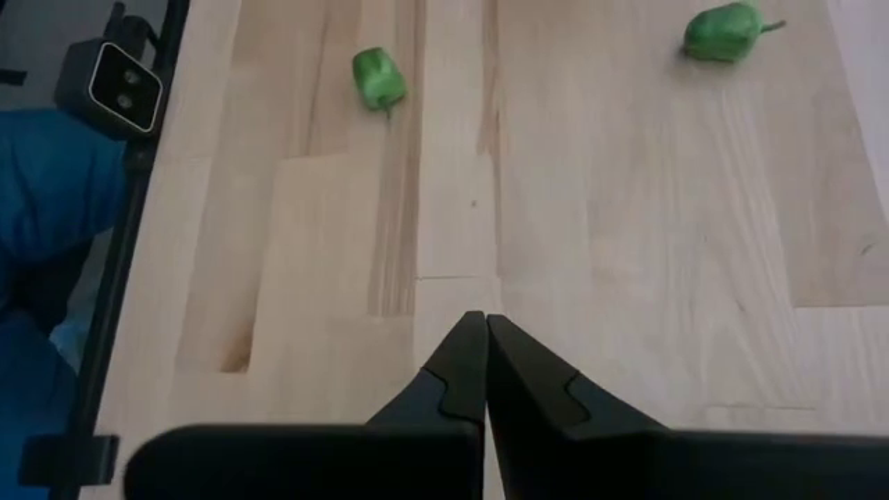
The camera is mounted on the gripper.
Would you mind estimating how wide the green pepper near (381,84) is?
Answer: about 0.026 m
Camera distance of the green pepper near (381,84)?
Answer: about 0.266 m
